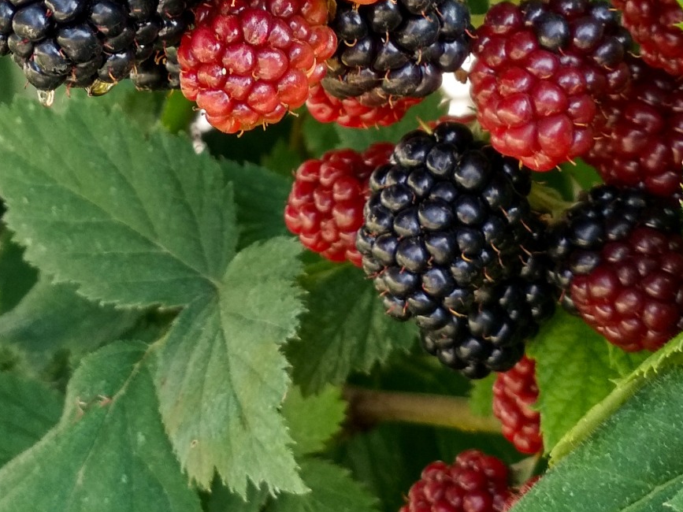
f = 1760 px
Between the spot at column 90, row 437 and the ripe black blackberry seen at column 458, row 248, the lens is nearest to the ripe black blackberry seen at column 458, row 248.
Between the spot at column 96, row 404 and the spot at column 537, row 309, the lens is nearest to the spot at column 537, row 309.
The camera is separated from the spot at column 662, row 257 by 0.166 metres.
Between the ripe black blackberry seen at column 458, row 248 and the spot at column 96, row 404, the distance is 0.059 metres.
